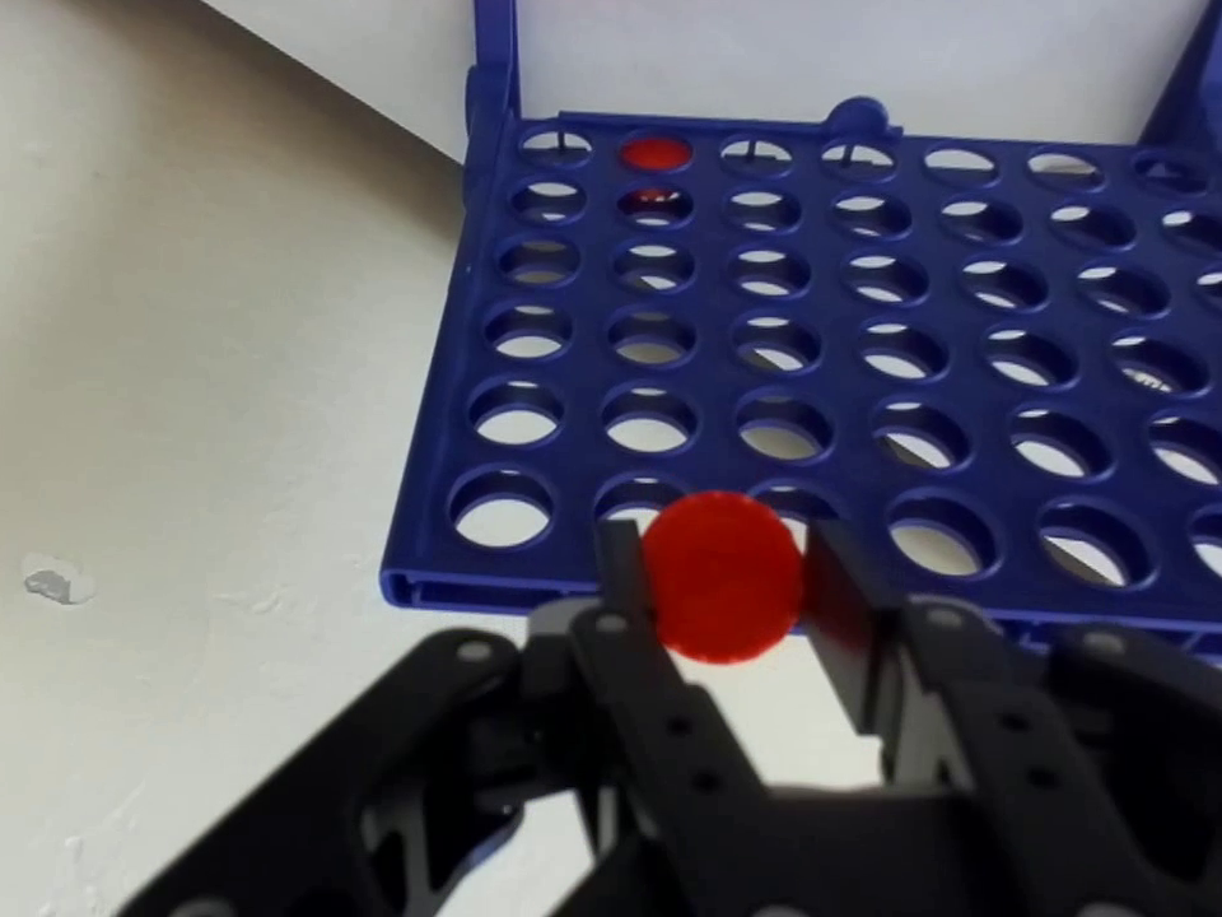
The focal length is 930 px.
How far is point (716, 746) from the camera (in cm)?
9.3
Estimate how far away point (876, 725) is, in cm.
13.6
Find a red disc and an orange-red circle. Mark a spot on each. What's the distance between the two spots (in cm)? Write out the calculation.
Red disc: pixel (722, 555), depth ≈ 16.7 cm
Orange-red circle: pixel (653, 154), depth ≈ 31.9 cm
Offset across the image ≈ 12.2 cm
Depth offset = 31.9 - 16.7 = 15.2 cm
Distance = √(offset across the image² + depth offset²) = √(12.2² + 15.2²) = 19.5 cm
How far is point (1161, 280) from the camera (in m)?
0.277
